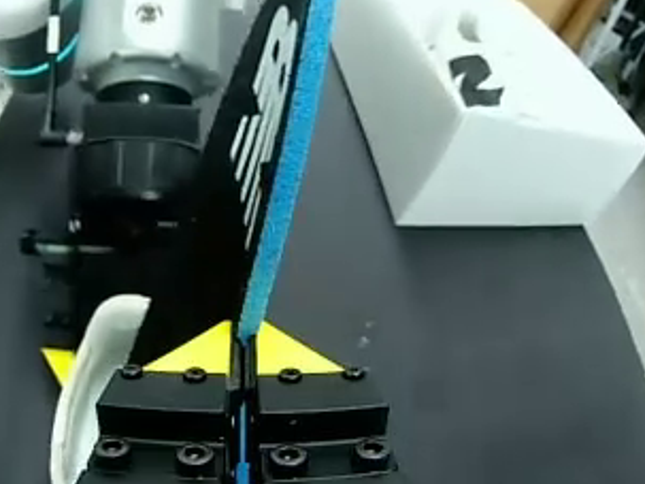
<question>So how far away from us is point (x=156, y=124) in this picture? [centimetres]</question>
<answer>~21.0 cm</answer>
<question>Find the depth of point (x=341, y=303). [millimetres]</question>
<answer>~367 mm</answer>
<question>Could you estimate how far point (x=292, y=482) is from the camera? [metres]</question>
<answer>~0.071 m</answer>
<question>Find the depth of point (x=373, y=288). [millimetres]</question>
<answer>~385 mm</answer>
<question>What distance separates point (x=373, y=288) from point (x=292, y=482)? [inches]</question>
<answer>~12.5 in</answer>
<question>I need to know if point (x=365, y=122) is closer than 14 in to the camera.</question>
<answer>No</answer>
